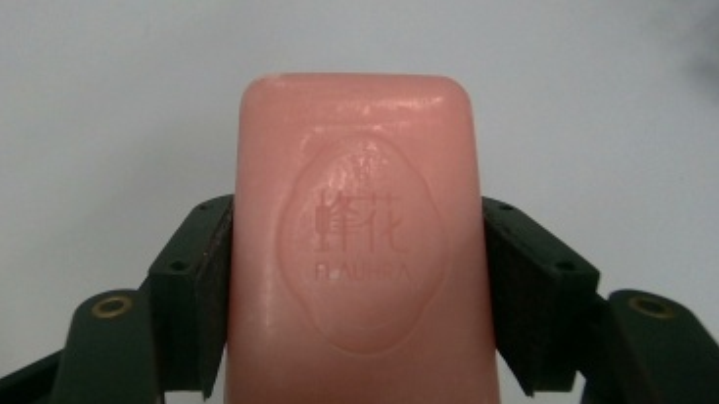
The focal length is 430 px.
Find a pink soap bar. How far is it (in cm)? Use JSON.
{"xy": [361, 350], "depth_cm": 7.6}
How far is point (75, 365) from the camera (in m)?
0.054
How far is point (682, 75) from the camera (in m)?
0.207
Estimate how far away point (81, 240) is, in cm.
16.6
